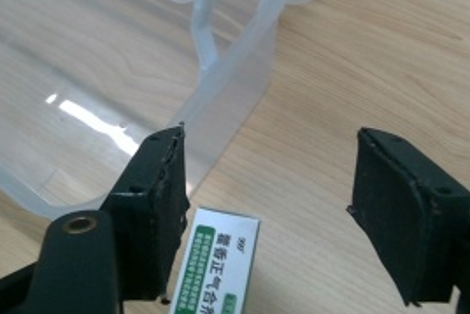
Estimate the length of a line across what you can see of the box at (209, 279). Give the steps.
Actual size ≈ 2.7 cm
Opposite edges: (179, 273), (246, 287)
Apparent size = sqrt((246 - 179)^2 + (287 - 273)^2) = 68 px
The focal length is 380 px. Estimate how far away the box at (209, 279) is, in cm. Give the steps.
Distance from the camera = focal length * actual size / apparent size = 380 * 2.7 / 68 = 15.1 cm
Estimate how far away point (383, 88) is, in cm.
29.1
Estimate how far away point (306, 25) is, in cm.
32.0
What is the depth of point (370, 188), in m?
0.093
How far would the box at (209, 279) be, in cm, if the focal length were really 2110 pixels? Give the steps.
Distance from the camera = focal length * actual size / apparent size = 2110 * 2.7 / 68 = 83.8 cm
